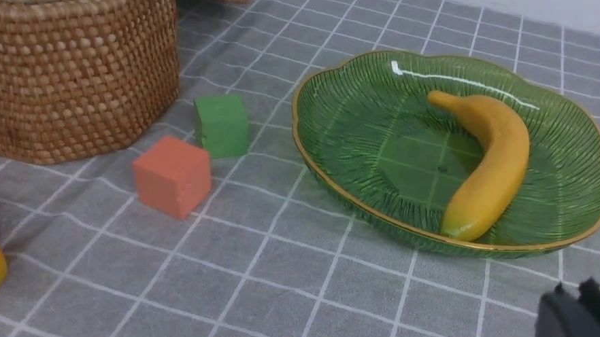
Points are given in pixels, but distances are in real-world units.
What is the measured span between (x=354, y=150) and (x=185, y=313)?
20.4cm

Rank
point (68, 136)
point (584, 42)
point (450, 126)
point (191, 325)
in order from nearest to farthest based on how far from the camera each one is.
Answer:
1. point (191, 325)
2. point (68, 136)
3. point (450, 126)
4. point (584, 42)

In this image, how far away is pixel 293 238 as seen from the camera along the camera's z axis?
416mm

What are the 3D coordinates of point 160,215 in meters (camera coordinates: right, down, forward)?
(-0.094, 0.032, 0.422)

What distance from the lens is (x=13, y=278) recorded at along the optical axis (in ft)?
1.204

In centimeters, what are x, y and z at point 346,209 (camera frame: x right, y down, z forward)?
(3.4, 3.0, 44.6)

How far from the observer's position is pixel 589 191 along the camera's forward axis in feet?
1.496

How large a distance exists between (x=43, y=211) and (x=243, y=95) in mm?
197

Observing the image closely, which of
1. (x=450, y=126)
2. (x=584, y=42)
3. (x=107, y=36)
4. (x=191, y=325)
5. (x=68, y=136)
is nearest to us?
(x=191, y=325)

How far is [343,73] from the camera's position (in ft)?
1.754

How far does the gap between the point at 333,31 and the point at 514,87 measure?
0.701 feet

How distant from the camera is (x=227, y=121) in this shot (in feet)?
1.506

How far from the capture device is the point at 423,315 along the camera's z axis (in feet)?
1.223

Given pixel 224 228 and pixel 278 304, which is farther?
pixel 224 228

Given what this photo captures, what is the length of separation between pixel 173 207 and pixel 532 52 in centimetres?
45.7

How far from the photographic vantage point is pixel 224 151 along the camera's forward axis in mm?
475

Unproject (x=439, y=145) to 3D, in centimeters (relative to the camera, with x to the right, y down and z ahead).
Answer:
(11.8, -1.9, 51.7)

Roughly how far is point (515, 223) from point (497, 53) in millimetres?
286

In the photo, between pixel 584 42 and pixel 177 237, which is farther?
pixel 584 42

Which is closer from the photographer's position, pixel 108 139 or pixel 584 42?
pixel 108 139

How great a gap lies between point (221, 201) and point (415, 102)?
0.215 m

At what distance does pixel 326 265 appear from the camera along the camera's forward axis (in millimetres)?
398

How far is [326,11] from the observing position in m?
0.703
